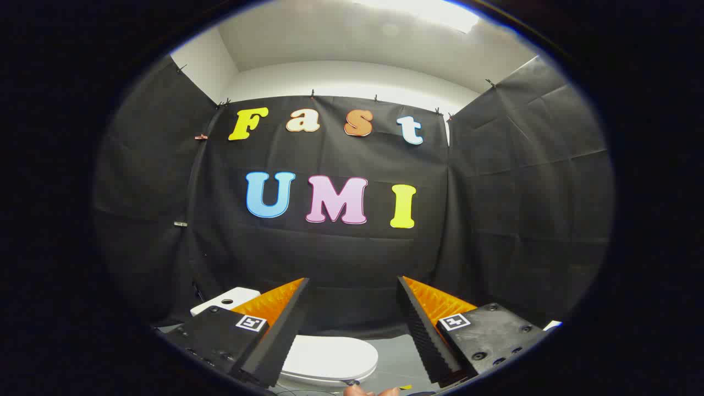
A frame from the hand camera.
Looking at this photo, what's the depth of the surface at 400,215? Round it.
About 42 inches
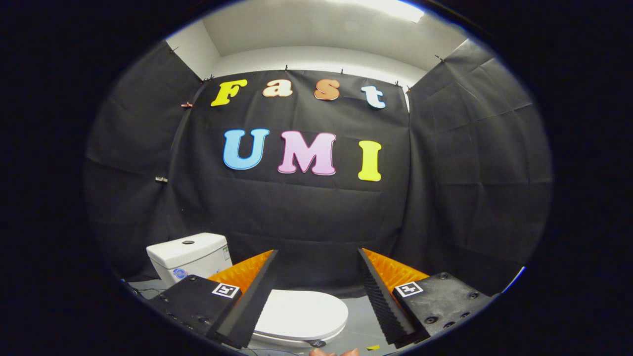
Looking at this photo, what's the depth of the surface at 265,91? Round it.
About 40 inches
